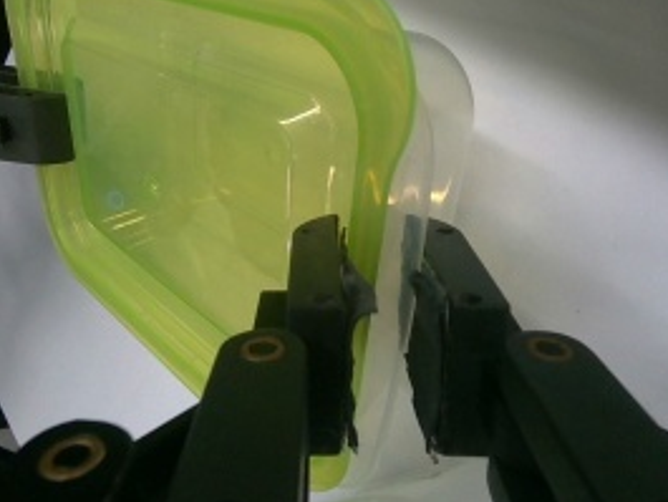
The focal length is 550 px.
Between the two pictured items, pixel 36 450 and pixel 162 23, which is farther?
pixel 162 23

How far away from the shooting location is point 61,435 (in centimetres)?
5.7

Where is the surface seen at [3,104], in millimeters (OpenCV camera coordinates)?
(-104, -46, 169)

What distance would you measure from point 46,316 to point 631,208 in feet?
0.864

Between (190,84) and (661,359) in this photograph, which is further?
(190,84)

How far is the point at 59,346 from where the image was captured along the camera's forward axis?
0.878 ft

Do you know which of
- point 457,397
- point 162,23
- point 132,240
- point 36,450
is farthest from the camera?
point 132,240

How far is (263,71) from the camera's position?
0.467 ft

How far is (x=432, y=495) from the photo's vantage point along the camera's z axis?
122mm

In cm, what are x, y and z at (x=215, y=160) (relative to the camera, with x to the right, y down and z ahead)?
(-3.7, -2.8, 16.8)

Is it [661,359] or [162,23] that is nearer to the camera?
[661,359]

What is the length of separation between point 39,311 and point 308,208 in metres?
0.202

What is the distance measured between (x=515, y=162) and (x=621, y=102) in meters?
0.029

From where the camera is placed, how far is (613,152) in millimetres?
135

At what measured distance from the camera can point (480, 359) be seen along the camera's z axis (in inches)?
2.90

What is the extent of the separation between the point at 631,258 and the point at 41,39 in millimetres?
179

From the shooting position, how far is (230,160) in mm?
165

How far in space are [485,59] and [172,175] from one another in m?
0.104

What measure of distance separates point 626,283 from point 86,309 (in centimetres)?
22.5

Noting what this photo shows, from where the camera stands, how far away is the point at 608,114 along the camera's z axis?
0.136 meters

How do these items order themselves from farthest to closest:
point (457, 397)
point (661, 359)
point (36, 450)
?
point (661, 359)
point (457, 397)
point (36, 450)

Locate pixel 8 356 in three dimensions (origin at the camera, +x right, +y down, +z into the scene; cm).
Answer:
(-17.5, 5.7, 29.3)

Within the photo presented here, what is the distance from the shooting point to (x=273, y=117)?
5.70 inches
